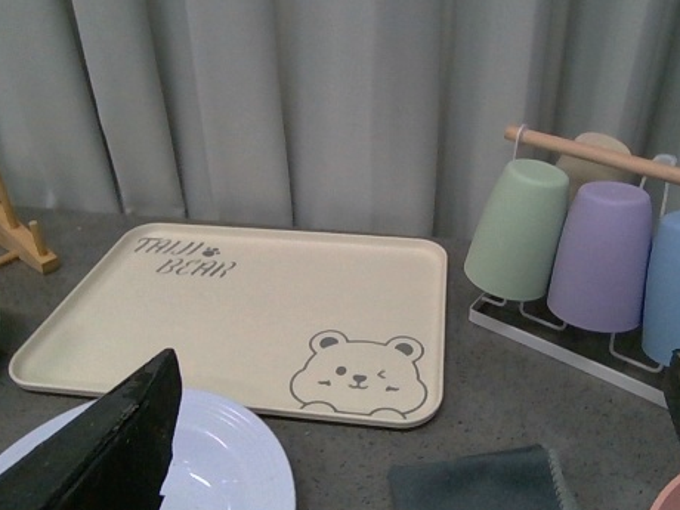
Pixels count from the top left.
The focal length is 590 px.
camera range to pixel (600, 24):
589 mm
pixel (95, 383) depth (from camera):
526 mm
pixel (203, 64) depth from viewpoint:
636 mm
